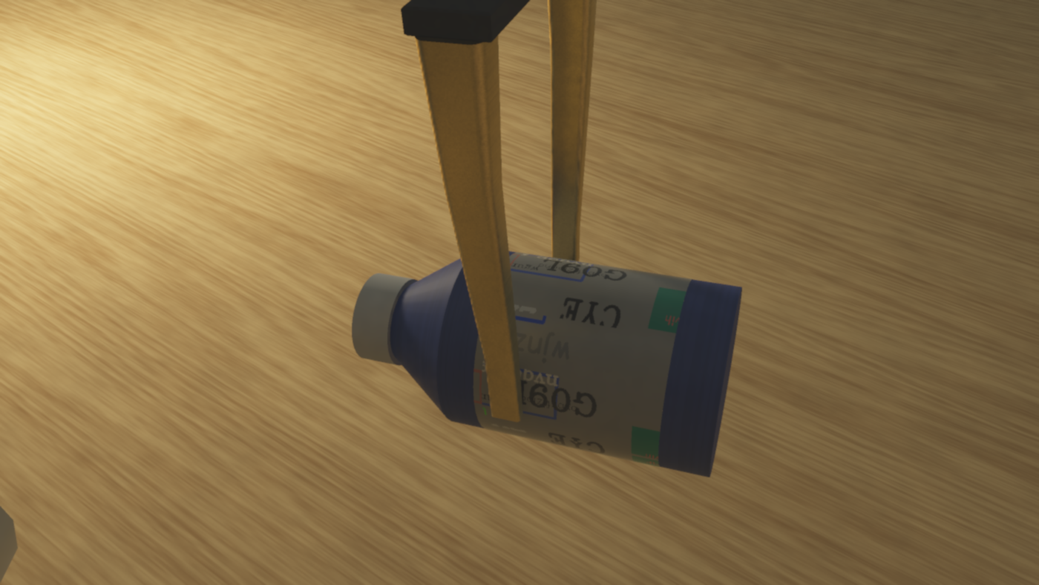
- Work out how far the bottle at 575,354 is from the camera's viewpoint. Give it in cm. Leave out the unit.
= 24.1
- How far from the bottle at 575,354 is pixel 562,132? Give it in cm. Leave out the unit.
= 7.2
- What's the camera's distance to pixel 562,132? Give it in cm. Leave out the unit.
= 26.4
- What's the z-distance of pixel 602,358 from the camera? Give it in cm. Leave out the unit.
= 23.9
- Looking at this photo, is pixel 558,327 or pixel 998,347 farther from where the picture was taken?
= pixel 998,347
- How far away from the viewer does pixel 158,89 sit? Give it in cm. Leave out the unit.
= 120.2
- Could you estimate how far pixel 592,37 is from the camera? Give it in cm. Leave out the unit.
= 25.1
- What's the depth to pixel 554,246? Give it in cm. Leave out the unit.
= 28.6
